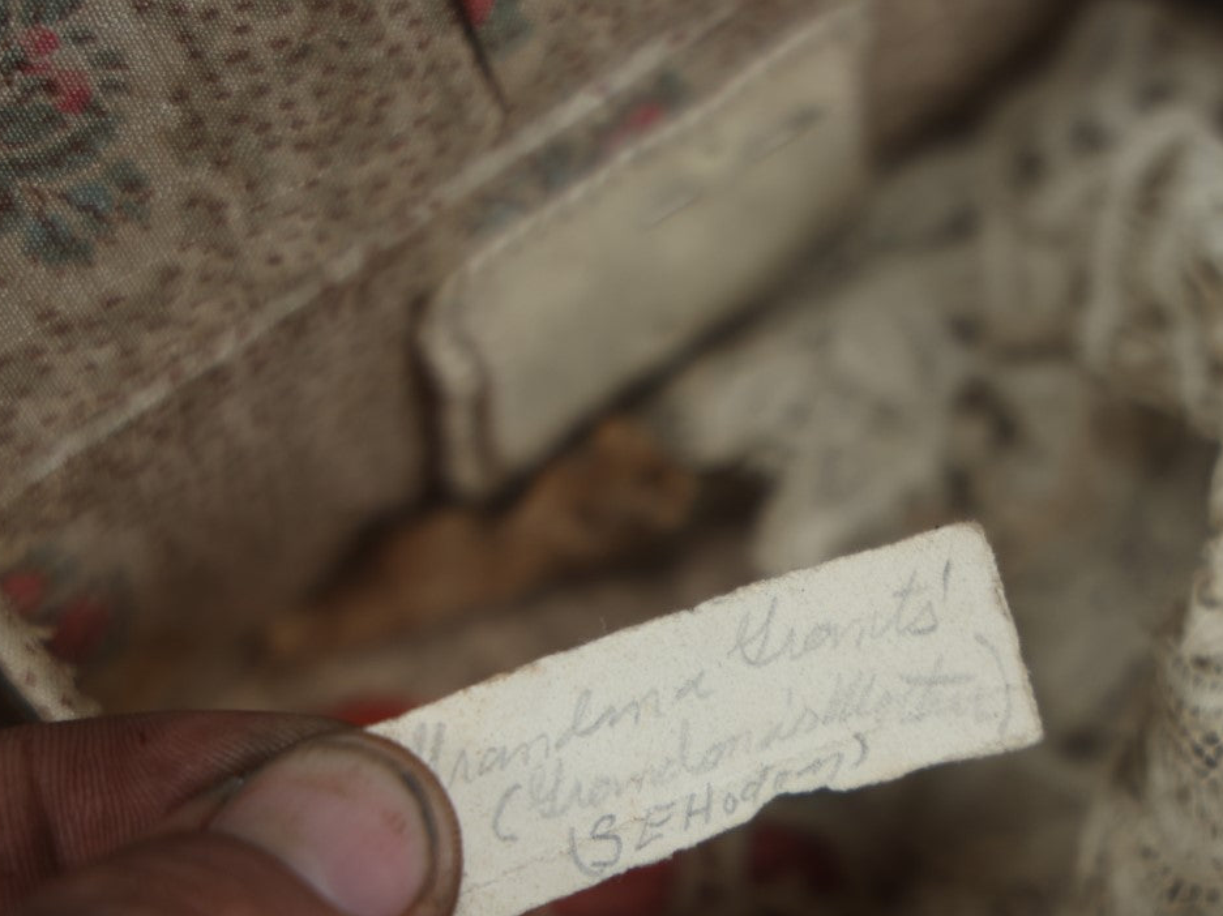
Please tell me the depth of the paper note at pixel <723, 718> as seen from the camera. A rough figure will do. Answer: 7 in from the camera.
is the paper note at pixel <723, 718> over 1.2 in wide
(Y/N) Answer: N.
